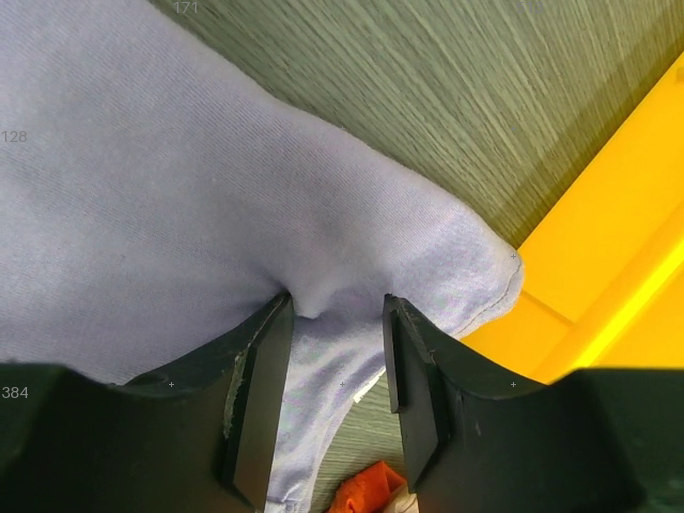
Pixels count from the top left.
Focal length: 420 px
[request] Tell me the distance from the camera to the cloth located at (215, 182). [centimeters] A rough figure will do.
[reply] about 11 centimeters
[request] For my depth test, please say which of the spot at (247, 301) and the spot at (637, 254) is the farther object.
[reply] the spot at (637, 254)
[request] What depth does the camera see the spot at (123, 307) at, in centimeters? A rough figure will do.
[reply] about 12 centimeters
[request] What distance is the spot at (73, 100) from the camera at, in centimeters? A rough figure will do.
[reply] about 9 centimeters
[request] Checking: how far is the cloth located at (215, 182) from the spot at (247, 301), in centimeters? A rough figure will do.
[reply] about 4 centimeters
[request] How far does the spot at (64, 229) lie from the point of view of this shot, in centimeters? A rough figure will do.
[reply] about 10 centimeters
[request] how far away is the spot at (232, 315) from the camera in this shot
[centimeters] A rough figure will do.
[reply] about 14 centimeters
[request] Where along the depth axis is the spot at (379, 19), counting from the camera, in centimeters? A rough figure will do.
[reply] about 12 centimeters
